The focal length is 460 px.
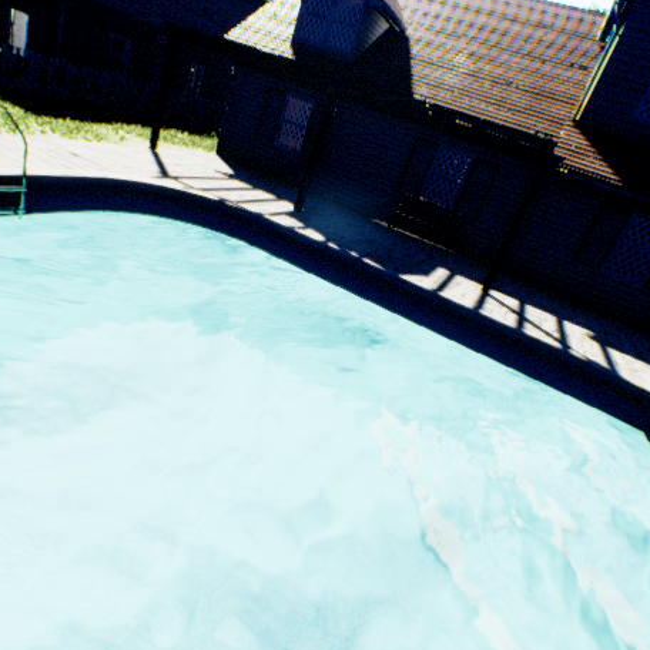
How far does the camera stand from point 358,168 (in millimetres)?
13383

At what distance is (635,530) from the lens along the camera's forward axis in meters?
6.37

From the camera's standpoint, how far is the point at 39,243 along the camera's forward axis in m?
7.91

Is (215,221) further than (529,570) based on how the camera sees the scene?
Yes

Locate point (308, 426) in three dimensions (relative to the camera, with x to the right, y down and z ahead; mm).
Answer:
(-286, 1733, 8025)

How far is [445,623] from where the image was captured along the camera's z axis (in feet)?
17.7

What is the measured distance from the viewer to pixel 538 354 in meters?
8.04

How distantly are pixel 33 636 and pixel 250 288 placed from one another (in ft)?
22.8

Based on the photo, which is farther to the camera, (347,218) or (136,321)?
(347,218)

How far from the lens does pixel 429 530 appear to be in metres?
6.52

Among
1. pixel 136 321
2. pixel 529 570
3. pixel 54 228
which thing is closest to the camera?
pixel 529 570

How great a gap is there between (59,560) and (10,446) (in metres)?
1.77

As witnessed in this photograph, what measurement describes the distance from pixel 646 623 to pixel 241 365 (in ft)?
22.7

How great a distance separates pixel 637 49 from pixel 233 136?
1122 centimetres

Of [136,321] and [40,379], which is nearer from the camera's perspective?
[40,379]

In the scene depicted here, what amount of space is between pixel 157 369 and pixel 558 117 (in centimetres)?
1137

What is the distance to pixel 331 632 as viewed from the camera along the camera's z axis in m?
5.12

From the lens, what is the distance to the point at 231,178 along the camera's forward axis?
39.9 feet

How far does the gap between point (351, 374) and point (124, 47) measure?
18.9 m

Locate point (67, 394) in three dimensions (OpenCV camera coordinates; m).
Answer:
(-3.84, 1.01, 6.85)

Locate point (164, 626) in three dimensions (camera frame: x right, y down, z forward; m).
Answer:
(-1.56, 2.90, 4.63)

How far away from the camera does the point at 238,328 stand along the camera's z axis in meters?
10.3

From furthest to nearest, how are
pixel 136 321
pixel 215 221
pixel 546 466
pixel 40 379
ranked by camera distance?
pixel 215 221 > pixel 136 321 > pixel 546 466 > pixel 40 379
